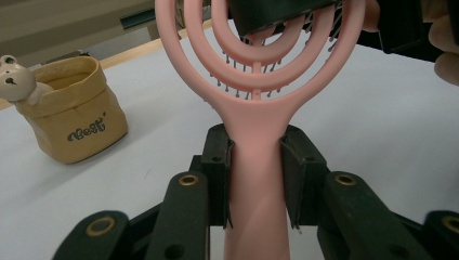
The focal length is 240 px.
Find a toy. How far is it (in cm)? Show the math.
Position in the image: (21, 88)
Endpoints: (6, 99), (29, 70)
Span in pixels = sqrt((29 - 6)**2 + (99 - 70)**2) = 37 px
True span ~ 2.7 cm
Distance = focal length * true span / span in pixels = 240 * 2.7 / 37 = 17.5 cm
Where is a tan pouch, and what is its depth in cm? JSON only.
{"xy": [77, 118], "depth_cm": 21.0}
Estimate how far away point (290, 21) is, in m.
0.075
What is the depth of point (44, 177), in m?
0.227
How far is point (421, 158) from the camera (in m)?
0.201
